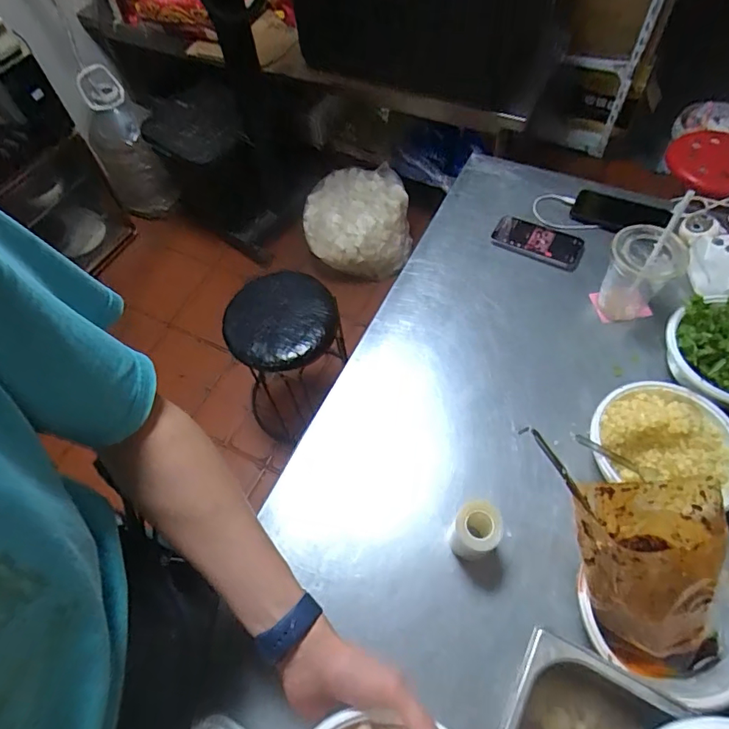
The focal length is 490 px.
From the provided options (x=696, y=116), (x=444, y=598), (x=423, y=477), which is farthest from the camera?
(x=696, y=116)

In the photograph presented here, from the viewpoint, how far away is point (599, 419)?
2.065ft

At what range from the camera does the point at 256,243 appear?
1887 millimetres

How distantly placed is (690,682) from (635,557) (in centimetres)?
20.9

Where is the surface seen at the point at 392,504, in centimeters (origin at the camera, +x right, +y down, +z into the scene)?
(3.8, 18.8, 65.8)

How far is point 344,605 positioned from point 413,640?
0.091m

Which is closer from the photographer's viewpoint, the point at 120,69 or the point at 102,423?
the point at 102,423

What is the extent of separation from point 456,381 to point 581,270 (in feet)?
1.028

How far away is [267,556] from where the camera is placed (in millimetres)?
413

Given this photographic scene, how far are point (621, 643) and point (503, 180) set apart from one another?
2.575 ft

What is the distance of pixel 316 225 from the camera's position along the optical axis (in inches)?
65.32

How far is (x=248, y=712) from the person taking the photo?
1.711ft

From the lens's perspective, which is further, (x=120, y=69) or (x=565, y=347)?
(x=120, y=69)

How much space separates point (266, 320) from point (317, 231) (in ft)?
2.047

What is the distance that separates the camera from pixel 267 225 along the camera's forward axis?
1.862 m

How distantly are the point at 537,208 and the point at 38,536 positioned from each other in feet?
2.943

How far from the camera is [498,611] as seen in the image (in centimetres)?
56.5

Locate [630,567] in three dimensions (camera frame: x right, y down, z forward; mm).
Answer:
(235, 179, 432)

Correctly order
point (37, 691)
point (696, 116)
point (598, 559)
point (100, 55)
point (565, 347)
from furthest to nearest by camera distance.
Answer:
point (696, 116) → point (100, 55) → point (565, 347) → point (598, 559) → point (37, 691)

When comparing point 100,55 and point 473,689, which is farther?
point 100,55

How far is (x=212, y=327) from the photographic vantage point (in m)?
2.163

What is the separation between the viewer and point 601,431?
0.623m

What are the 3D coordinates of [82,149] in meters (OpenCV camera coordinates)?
(-0.878, -0.671, 1.525)
